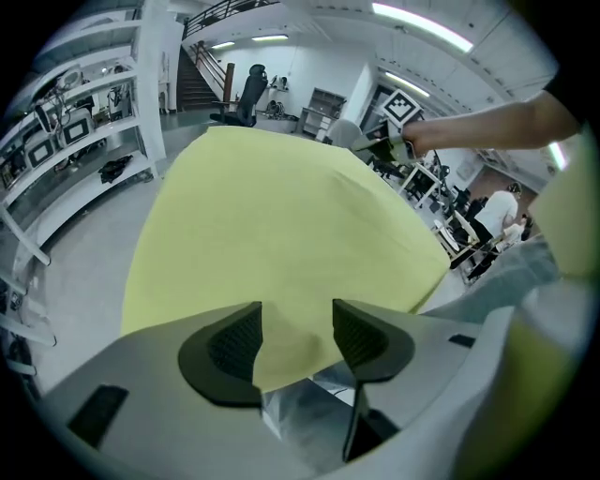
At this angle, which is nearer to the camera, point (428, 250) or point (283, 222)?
point (283, 222)

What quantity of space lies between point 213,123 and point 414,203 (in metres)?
4.201

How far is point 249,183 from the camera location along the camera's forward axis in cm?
16.9

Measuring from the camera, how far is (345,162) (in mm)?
462

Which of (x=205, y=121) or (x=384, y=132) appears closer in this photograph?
(x=384, y=132)

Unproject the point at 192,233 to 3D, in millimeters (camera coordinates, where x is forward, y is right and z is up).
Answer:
(118, -100, 1)

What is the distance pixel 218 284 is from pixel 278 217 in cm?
8.7

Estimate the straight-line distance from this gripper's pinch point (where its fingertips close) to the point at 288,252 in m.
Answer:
0.047

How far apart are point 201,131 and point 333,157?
2285 millimetres

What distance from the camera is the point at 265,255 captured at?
0.415ft

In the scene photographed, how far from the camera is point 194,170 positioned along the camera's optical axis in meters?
0.206

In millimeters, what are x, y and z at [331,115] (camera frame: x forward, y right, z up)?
(2887, 871, 3026)

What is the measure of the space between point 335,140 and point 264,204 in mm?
1278

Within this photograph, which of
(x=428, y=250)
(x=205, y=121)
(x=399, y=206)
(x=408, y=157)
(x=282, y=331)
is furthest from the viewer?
(x=205, y=121)

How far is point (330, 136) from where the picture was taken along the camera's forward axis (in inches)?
39.64

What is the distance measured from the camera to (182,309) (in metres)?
0.087

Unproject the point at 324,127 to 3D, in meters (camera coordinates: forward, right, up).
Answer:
(2.922, 0.679, 2.618)

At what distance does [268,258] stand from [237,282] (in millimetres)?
34

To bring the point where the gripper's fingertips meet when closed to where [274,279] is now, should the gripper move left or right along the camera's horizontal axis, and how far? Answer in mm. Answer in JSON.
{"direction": "left", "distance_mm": 28}

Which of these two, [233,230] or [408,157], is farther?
[408,157]

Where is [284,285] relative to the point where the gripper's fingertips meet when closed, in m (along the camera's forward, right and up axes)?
(0.008, -0.019, 0.010)

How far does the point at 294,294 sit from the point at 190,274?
9.2cm

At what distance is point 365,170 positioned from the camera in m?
0.481

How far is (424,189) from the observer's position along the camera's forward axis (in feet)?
8.310

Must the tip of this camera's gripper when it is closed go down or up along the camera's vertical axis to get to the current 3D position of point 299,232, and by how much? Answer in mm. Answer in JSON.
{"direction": "up", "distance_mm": 56}

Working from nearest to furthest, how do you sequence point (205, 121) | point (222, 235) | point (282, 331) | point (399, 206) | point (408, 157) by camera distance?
point (282, 331) → point (222, 235) → point (408, 157) → point (399, 206) → point (205, 121)

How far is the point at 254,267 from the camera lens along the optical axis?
0.119 metres
